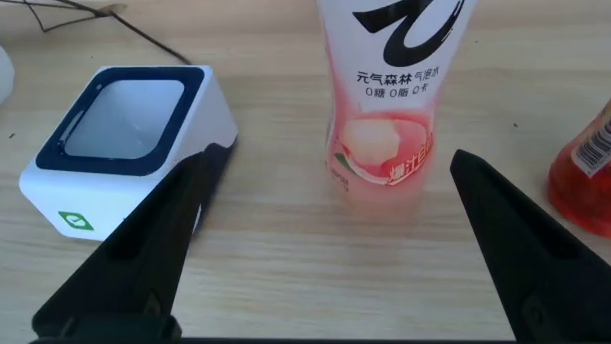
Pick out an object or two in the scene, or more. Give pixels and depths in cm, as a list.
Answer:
- tabletop [288,280]: 19.0 cm
- pink bottle [395,95]: 14.1 cm

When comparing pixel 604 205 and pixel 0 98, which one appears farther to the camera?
pixel 0 98

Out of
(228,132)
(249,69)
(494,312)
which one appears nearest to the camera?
(494,312)

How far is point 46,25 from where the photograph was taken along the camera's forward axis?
467 mm

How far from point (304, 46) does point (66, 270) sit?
294mm

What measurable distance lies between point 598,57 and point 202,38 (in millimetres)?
412

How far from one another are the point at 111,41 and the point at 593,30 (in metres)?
0.546

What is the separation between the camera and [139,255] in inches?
2.99

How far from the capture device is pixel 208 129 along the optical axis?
8.66 inches

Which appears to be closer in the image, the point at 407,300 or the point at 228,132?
the point at 407,300

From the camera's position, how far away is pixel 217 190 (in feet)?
0.781

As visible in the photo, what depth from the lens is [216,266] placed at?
7.89 inches

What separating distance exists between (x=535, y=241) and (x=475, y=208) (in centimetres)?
2.6

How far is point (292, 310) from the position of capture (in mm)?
179

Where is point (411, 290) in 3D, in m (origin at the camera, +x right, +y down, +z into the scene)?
(0.059, 0.066, 0.179)

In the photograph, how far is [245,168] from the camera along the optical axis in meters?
0.249

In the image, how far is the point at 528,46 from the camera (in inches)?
12.55

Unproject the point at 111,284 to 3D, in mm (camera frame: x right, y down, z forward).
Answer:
(-41, 24, 68)
